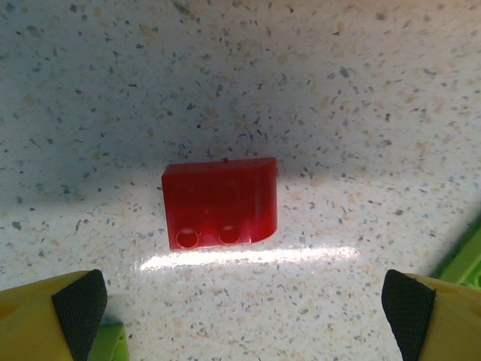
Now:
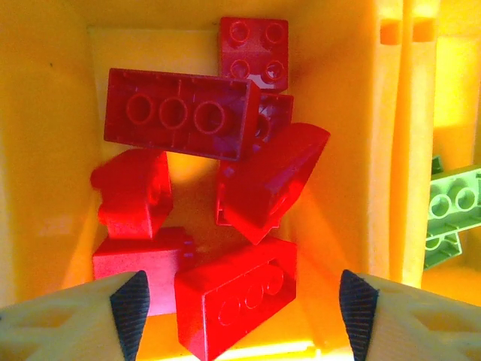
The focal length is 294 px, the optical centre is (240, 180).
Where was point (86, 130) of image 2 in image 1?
out of view
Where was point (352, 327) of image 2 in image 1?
on the gripper
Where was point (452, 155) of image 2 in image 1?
out of view
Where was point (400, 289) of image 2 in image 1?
on the gripper
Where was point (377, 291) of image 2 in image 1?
on the gripper
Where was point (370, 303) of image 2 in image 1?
on the gripper
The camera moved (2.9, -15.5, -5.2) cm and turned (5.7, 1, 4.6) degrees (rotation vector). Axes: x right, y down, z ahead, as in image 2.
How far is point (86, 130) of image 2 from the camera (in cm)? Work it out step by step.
Same point in image 1: out of view, so can't triangulate
Estimated depth ≈ 12.4 cm
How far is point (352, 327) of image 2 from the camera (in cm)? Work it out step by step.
Same point in image 1: it moves with the camera, so can't triangulate
Estimated depth ≈ 8.8 cm
